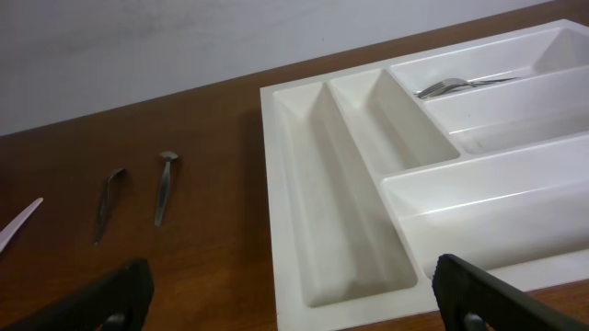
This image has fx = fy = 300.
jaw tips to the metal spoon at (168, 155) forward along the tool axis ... 31.7 cm
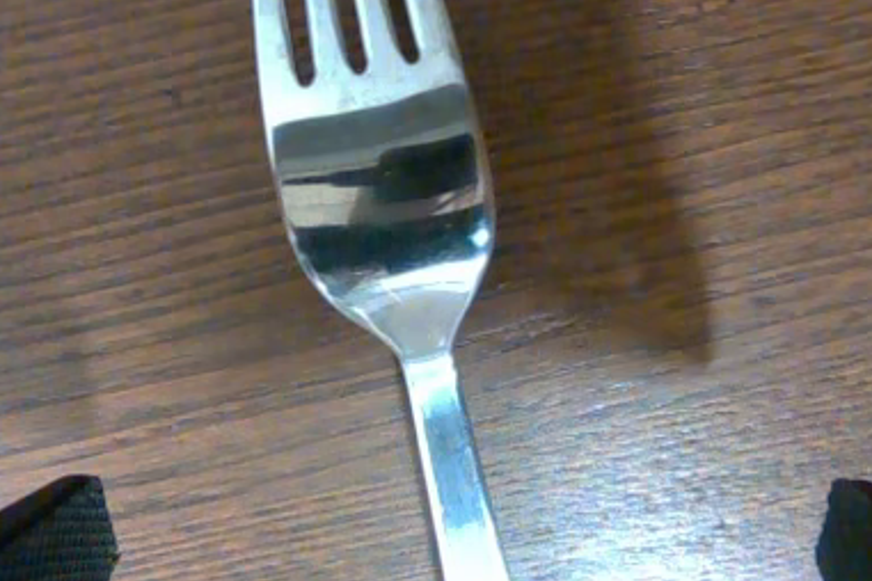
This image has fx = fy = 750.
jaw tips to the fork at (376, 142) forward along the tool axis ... 1.5 cm
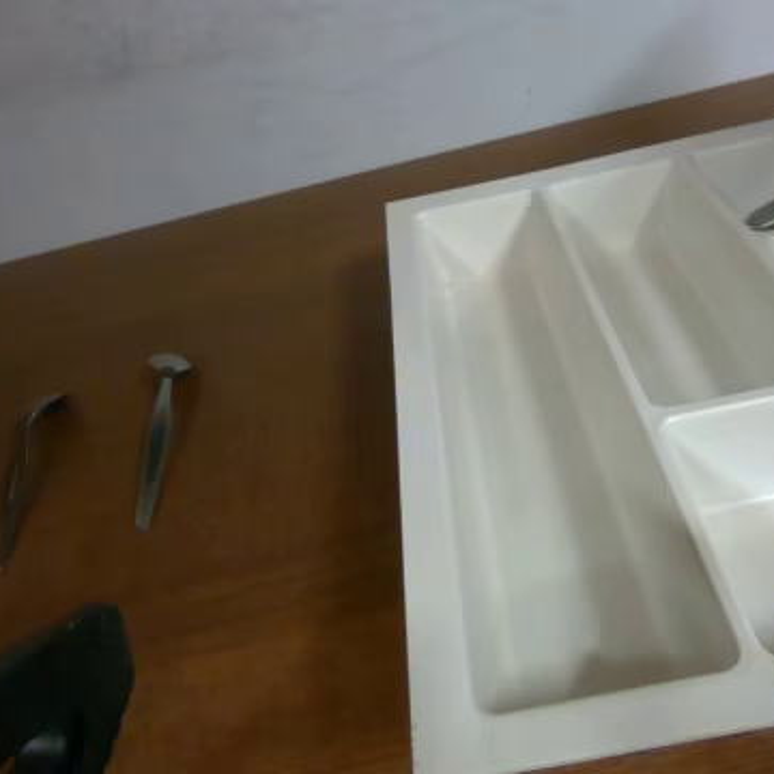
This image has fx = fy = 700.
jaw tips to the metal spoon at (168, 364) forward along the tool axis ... 30.3 cm
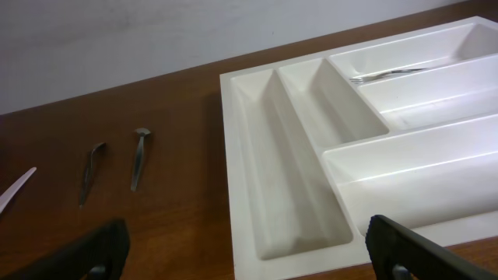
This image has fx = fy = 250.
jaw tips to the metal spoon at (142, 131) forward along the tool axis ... 31.8 cm
